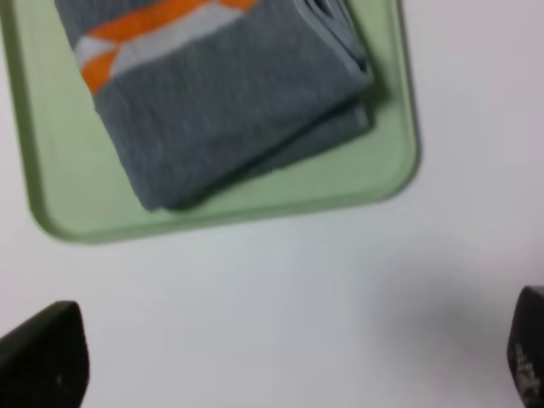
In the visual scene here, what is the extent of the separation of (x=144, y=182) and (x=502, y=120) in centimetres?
23.5

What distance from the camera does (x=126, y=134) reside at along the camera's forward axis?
1.067 feet

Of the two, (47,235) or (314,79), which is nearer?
(314,79)

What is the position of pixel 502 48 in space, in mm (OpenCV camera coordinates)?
(146, -103, 337)

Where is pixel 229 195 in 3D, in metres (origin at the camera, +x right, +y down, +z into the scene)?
(-0.033, -0.008, 0.359)

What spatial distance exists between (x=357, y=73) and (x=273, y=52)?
0.169 ft

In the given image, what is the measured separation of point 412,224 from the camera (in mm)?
347

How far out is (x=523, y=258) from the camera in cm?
34.0

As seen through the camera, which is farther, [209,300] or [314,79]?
[209,300]

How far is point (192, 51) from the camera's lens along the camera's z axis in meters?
0.324

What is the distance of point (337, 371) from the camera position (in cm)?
35.5

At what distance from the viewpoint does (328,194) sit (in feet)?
1.149

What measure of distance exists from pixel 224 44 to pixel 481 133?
0.575 ft

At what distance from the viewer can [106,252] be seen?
373 mm

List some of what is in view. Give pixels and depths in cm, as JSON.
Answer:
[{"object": "tray", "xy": [256, 200], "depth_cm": 35.6}, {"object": "towel", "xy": [230, 111], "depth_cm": 31.2}]

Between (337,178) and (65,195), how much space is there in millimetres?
195

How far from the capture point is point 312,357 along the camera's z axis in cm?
35.7
